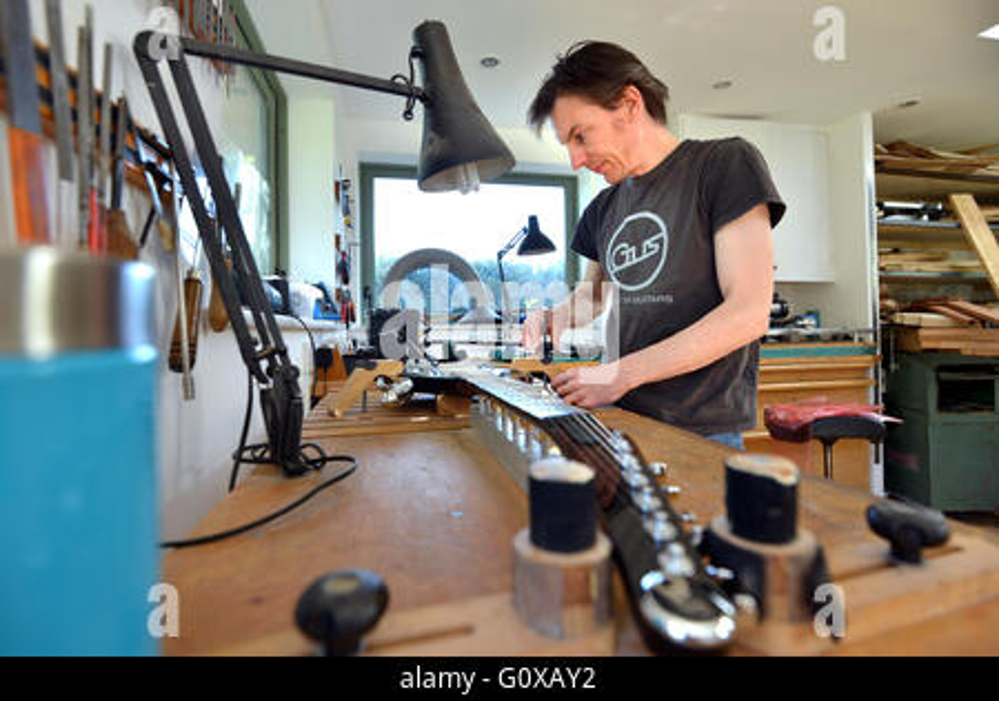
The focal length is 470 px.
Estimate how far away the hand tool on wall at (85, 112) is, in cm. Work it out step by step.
Edges: (86, 6), (85, 247)
True size ≈ 24.5 cm
Size in the image = √((86 - 85)² + (247 - 6)²) = 241 px
Distance from the camera = focal length · true size / size in the image = 470 · 24.5 / 241 = 47.8 cm
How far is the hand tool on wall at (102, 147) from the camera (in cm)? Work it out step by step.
Edges: (107, 42), (97, 250)
True size ≈ 21.5 cm
Size in the image = √((107 - 97)² + (250 - 42)²) = 208 px
Distance from the camera = focal length · true size / size in the image = 470 · 21.5 / 208 = 48.6 cm
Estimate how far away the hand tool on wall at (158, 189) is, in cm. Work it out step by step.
Edges: (133, 122), (142, 248)
True size ≈ 17.6 cm
Size in the image = √((142 - 133)² + (248 - 122)²) = 126 px
Distance from the camera = focal length · true size / size in the image = 470 · 17.6 / 126 = 65.7 cm
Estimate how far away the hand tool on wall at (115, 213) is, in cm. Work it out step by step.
Edges: (117, 99), (129, 259)
True size ≈ 18.1 cm
Size in the image = √((129 - 117)² + (259 - 99)²) = 160 px
Distance from the camera = focal length · true size / size in the image = 470 · 18.1 / 160 = 53.2 cm
